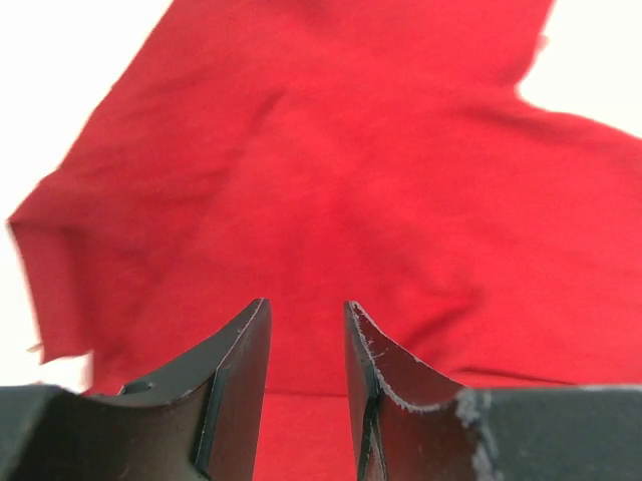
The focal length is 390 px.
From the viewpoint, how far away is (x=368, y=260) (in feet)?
0.837

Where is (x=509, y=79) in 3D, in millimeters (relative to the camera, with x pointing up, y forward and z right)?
(111, 262, 123)

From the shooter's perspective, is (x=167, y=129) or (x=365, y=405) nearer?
(x=365, y=405)

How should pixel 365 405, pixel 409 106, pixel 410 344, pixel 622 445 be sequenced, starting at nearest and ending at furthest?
pixel 622 445
pixel 365 405
pixel 409 106
pixel 410 344

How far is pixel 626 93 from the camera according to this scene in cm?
28.5

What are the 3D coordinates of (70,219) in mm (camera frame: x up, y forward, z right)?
(13, 211, -140)

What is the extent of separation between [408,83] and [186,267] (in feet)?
0.580

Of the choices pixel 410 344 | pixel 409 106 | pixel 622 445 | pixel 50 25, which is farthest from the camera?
pixel 410 344

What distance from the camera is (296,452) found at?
0.255 metres

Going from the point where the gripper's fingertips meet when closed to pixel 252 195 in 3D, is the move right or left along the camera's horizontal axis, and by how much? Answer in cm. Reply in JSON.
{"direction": "left", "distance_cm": 3.7}

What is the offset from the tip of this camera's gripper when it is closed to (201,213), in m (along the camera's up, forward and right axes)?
(0.042, 0.078, -0.065)

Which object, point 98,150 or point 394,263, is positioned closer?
point 98,150

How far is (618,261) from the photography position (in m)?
0.304

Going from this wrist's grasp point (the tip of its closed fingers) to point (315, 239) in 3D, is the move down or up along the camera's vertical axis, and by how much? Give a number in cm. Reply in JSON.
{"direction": "up", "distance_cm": 2.7}

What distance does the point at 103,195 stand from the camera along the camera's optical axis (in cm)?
21.4

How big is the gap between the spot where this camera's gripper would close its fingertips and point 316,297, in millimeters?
102

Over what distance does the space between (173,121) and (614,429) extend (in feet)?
0.758

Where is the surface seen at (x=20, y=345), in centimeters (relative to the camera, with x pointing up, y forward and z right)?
(-5.6, 21.3, -17.0)

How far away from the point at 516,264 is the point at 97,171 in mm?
277

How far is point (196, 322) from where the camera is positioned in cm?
23.1

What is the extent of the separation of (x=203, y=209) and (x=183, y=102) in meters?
0.061

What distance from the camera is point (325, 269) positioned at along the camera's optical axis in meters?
0.249

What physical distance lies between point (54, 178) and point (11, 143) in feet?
0.084

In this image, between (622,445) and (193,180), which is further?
(193,180)

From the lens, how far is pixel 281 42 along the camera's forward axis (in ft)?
0.737

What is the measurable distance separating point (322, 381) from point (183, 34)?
0.725ft

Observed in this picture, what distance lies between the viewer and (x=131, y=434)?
0.153 feet
